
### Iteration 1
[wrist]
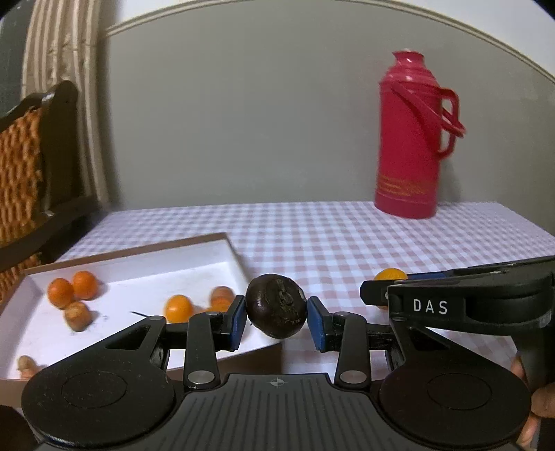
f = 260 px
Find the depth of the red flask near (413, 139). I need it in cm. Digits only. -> 42.4
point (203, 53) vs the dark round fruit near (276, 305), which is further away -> point (203, 53)
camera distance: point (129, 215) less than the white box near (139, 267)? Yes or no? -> no

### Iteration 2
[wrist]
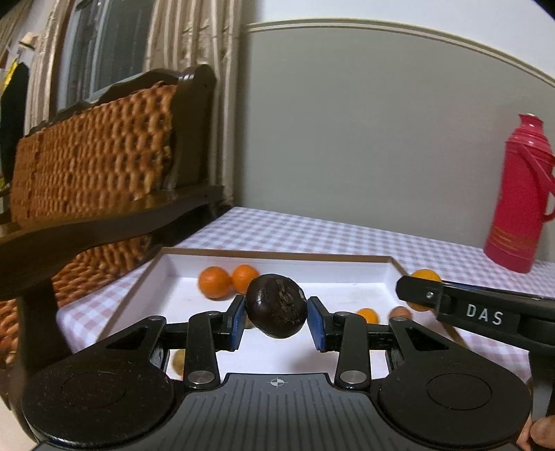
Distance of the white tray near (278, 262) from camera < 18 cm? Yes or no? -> no
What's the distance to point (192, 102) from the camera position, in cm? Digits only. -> 54.2
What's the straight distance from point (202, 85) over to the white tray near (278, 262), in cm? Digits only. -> 50.1
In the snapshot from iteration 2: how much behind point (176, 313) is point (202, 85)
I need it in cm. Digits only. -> 27.8
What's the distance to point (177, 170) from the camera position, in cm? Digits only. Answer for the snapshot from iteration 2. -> 55.4
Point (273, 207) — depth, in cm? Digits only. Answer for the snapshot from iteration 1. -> 56.5
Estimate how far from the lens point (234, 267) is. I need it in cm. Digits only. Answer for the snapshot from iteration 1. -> 29.8
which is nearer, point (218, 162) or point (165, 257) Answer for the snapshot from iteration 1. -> point (165, 257)
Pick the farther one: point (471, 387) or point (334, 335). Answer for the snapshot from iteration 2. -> point (334, 335)
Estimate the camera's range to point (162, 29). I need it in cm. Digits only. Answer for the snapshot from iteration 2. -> 54.0
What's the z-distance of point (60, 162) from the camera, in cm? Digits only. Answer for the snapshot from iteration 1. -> 45.0
